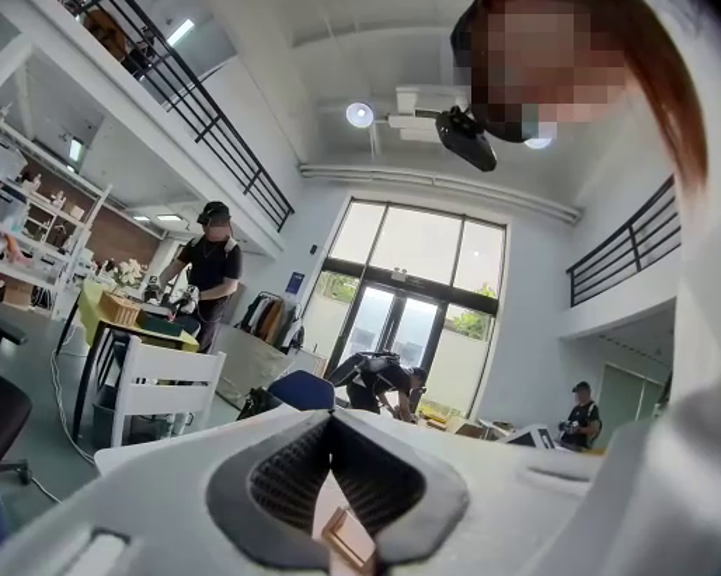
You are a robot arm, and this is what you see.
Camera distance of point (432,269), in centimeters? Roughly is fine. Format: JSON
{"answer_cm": 411}
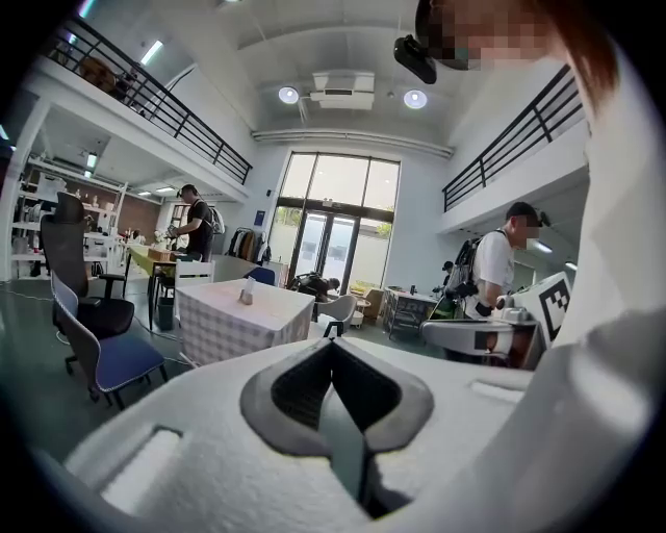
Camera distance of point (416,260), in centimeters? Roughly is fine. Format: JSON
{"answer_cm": 379}
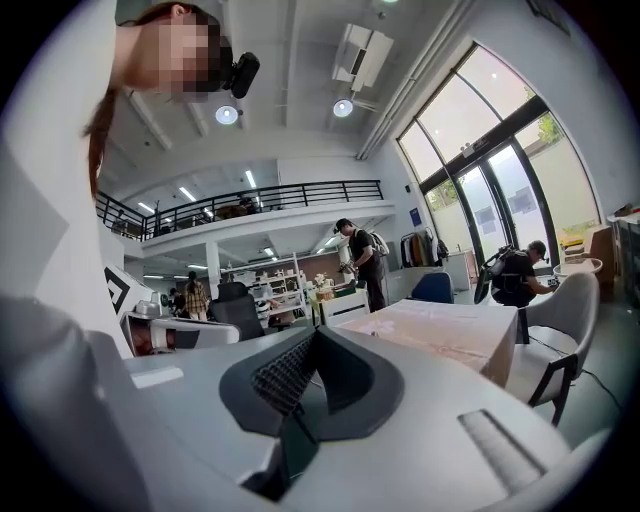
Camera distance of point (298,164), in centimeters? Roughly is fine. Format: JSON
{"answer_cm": 451}
